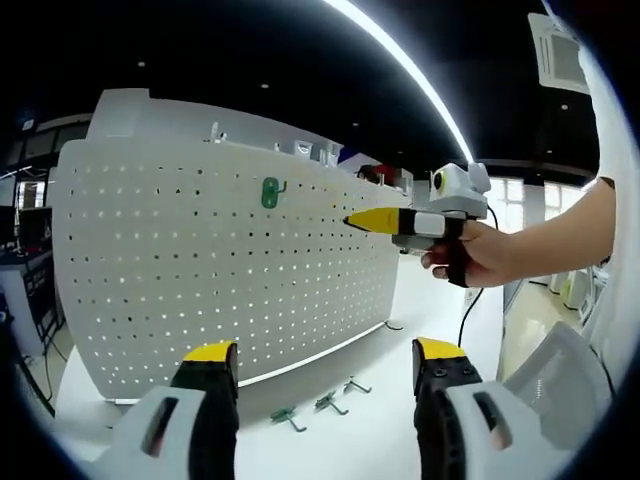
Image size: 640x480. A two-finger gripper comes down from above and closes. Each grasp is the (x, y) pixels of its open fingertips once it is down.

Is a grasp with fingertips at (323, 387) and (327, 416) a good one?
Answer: Yes

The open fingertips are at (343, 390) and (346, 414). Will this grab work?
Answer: No

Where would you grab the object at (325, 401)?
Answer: [[319, 391], [333, 410]]

